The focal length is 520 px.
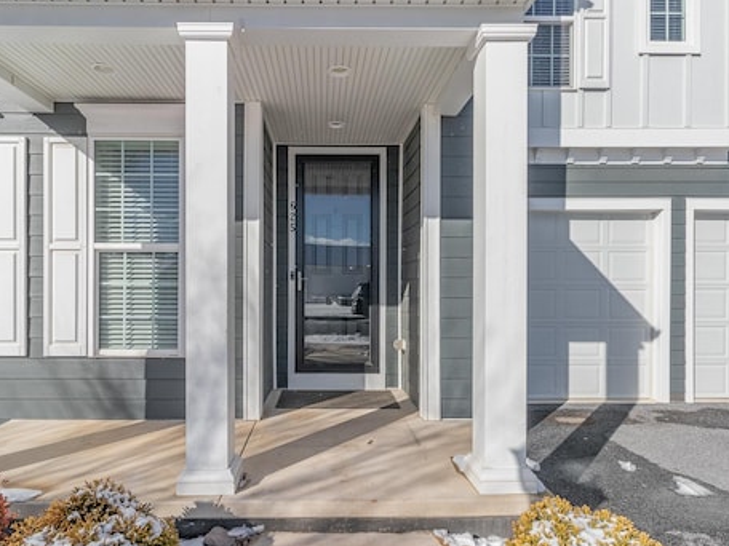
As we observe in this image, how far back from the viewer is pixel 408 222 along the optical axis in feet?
17.1

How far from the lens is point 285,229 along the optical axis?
18.1 feet

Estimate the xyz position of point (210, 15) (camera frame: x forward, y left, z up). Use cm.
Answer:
(276, 81, 134)

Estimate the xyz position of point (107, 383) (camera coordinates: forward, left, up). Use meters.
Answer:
(4.20, 2.13, -0.92)

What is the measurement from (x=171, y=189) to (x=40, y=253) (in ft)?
3.93

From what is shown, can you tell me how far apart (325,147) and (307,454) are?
3387 millimetres

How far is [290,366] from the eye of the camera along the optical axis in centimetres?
537

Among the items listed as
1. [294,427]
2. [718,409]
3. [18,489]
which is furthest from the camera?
[718,409]

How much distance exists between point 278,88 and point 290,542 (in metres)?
3.16

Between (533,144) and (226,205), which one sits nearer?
(226,205)

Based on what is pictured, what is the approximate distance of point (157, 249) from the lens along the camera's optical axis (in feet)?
14.1

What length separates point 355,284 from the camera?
18.4 ft

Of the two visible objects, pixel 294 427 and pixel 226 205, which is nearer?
pixel 226 205

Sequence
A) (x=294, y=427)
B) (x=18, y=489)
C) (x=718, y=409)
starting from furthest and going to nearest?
(x=718, y=409) > (x=294, y=427) > (x=18, y=489)

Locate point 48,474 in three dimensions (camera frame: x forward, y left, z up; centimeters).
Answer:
(293, 185, -118)

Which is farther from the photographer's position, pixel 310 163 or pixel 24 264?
pixel 310 163

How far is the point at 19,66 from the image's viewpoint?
11.8ft

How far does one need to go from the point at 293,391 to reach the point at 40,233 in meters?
2.67

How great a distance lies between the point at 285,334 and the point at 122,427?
186cm

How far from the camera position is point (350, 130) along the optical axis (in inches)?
199

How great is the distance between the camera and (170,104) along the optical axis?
14.2 feet

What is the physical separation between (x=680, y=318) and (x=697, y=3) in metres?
2.91

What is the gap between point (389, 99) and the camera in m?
4.24
